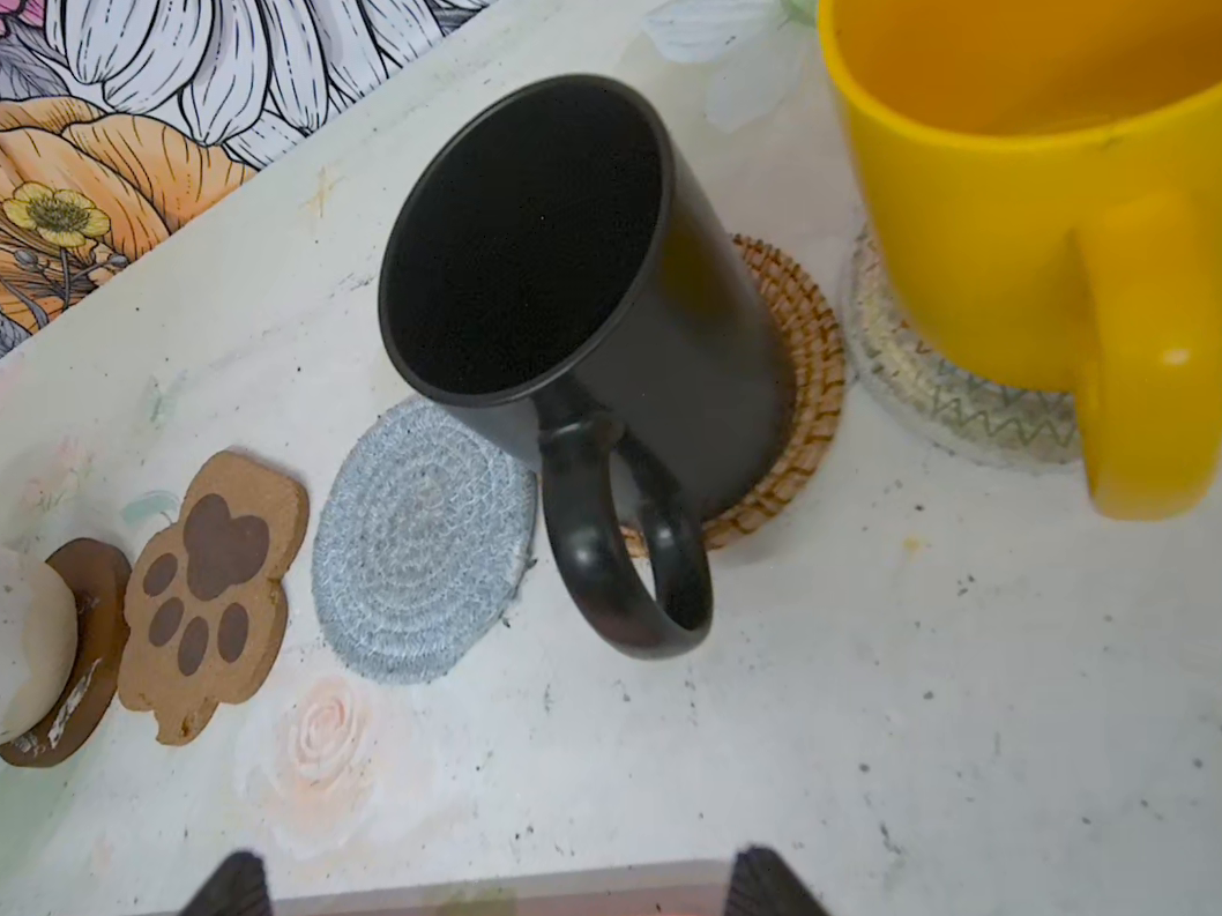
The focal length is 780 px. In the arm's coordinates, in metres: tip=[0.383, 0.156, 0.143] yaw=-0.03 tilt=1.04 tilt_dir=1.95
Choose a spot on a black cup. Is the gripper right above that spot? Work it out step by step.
Black cup: at (537, 209)
Going straight down, the gripper lands at: (791, 868)
Error right in the picture ≈ -0.024 m
Error up in the picture ≈ 0.155 m
Picture right, in the arm's axes = (cos(yaw), sin(yaw)) = (cos(-0.03), sin(-0.03)) = (1.000, -0.030)
Picture up, in the arm's axes = (-sin(yaw), cos(yaw)) = (0.030, 1.000)
Move = error right · picture right + error up · picture up = -0.024 · (1.000, -0.030) + 0.155 · (0.030, 1.000) = (-0.019, 0.156) m
New position = tip + move = (0.383, 0.156) + (-0.019, 0.156) = (0.364, 0.312) m
Length of the move = √((-0.019)² + 0.156²) = 0.157 m
Lined up (within 0.02 m)? 0.157 ≥ 0.02, so no
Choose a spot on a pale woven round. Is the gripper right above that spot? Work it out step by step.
Pale woven round: at (422, 545)
Going straight down, the gripper lands at: (791, 868)
Error right in the picture ≈ -0.117 m
Error up in the picture ≈ 0.101 m
Picture right, in the arm's axes = (cos(yaw), sin(yaw)) = (cos(-0.03), sin(-0.03)) = (1.000, -0.030)
Picture up, in the arm's axes = (-sin(yaw), cos(yaw)) = (0.030, 1.000)
Move = error right · picture right + error up · picture up = -0.117 · (1.000, -0.030) + 0.101 · (0.030, 1.000) = (-0.114, 0.105) m
New position = tip + move = (0.383, 0.156) + (-0.114, 0.105) = (0.269, 0.261) m
Length of the move = √((-0.114)² + 0.105²) = 0.155 m
Lined up (within 0.02 m)? 0.155 ≥ 0.02, so no
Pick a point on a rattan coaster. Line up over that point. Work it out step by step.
Rattan coaster: at (799, 310)
Going straight down, the gripper lands at: (791, 868)
Error right in the picture ≈ 0.029 m
Error up in the picture ≈ 0.143 m
Picture right, in the arm's axes = (cos(yaw), sin(yaw)) = (cos(-0.03), sin(-0.03)) = (1.000, -0.030)
Picture up, in the arm's axes = (-sin(yaw), cos(yaw)) = (0.030, 1.000)
Move = error right · picture right + error up · picture up = 0.029 · (1.000, -0.030) + 0.143 · (0.030, 1.000) = (0.033, 0.142) m
New position = tip + move = (0.383, 0.156) + (0.033, 0.142) = (0.416, 0.298) m
Length of the move = √(0.033² + 0.142²) = 0.146 m
Lined up before moving (within 0.02 m)? 0.146 ≥ 0.02, so no
